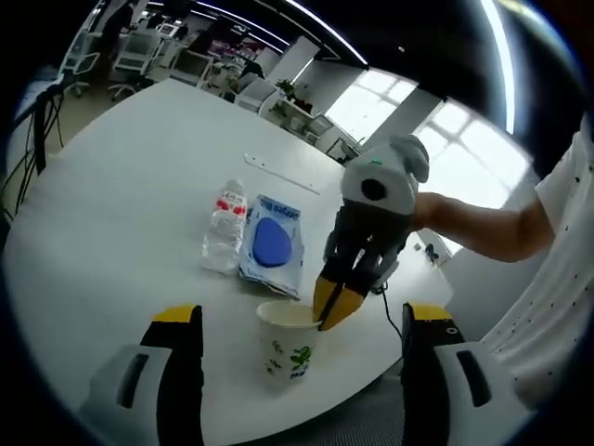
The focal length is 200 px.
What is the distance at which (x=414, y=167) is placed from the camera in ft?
0.506

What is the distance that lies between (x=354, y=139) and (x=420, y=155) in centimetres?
375.1

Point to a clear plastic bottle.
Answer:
(225,226)

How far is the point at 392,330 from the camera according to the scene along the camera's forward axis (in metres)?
0.396

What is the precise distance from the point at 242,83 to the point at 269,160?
2078mm

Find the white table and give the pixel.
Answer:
[121,213]

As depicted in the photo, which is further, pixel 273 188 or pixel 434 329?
pixel 273 188

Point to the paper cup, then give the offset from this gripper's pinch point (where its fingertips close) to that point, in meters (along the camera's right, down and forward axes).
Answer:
[290,347], offset (-0.008, 0.062, 0.025)

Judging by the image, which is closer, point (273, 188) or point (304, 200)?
point (273, 188)

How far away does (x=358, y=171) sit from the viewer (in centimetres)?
16.3

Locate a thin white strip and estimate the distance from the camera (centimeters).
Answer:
(281,173), 59.9 centimeters

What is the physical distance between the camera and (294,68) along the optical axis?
4.480 meters

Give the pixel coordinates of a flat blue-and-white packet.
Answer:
(272, 243)

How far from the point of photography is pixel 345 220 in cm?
20.5

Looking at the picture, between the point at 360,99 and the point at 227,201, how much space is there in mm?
4442

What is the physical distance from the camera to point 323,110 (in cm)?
441.6

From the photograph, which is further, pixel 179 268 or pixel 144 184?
pixel 144 184

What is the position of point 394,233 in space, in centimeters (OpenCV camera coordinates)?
(9.1, 1.2, 17.8)

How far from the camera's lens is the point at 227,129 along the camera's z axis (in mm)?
581

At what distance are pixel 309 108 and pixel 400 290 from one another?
3.767m

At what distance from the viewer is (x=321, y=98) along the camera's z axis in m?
4.585

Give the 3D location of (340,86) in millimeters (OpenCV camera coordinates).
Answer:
(970, -3465, 4131)
